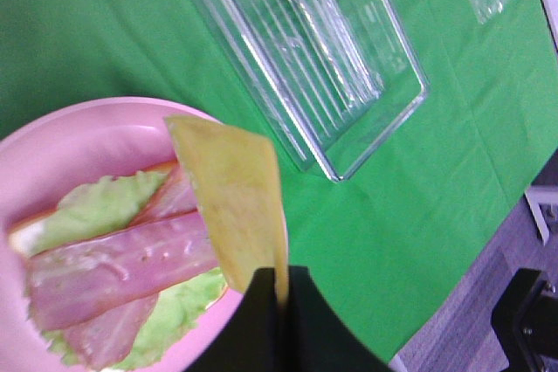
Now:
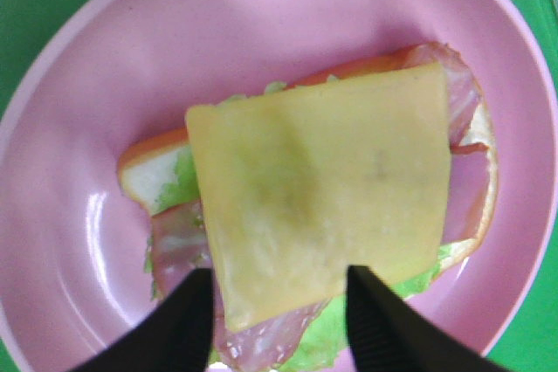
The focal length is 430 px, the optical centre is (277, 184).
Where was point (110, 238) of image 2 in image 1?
out of view
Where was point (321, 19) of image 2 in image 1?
[133, 145]
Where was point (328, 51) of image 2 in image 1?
[140, 161]
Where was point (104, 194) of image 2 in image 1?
out of view
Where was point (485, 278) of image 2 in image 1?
hidden
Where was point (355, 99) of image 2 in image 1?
[152, 184]
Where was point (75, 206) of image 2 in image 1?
out of view
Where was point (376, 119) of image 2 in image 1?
[166, 194]
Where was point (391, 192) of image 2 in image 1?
[181, 234]
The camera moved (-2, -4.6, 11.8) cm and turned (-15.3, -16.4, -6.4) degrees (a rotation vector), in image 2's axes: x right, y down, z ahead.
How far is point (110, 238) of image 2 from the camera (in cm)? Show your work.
Match in image 1: out of view, so can't triangulate
Depth ≈ 15.7 cm
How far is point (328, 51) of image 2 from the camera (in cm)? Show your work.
Match in image 1: (140, 161)
Lens distortion: small
With the camera's turn undone = (140, 161) rotated by (15.3, 16.4, 6.4) degrees = (274, 36)
Disparity in x = 274 - 328 = -54 px
Pixels from centre = 274 - 277 = -3 px
Depth = (focal length × move right - pixels from centre × move ahead) / disparity = (430 × (-2) - (-3) × 11.8) / (-54) = (-860 - (-35.4)) / (-54) = -824.6 / (-54) = 15.3 cm
